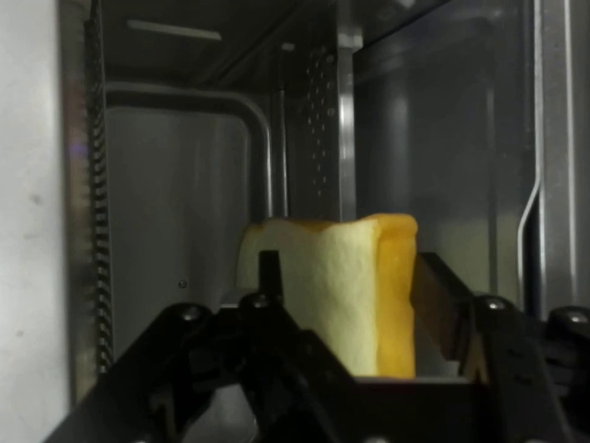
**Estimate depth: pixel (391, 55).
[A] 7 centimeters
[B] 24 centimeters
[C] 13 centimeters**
[B] 24 centimeters

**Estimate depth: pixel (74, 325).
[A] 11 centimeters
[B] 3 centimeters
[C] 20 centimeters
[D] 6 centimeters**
[A] 11 centimeters

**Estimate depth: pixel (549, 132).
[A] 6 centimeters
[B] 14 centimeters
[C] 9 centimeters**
[B] 14 centimeters

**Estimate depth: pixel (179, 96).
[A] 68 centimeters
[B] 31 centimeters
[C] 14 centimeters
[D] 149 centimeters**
[B] 31 centimeters

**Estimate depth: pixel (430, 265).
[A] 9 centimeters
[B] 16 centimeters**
[B] 16 centimeters

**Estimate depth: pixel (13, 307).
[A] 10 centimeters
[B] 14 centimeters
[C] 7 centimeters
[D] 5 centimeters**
[A] 10 centimeters

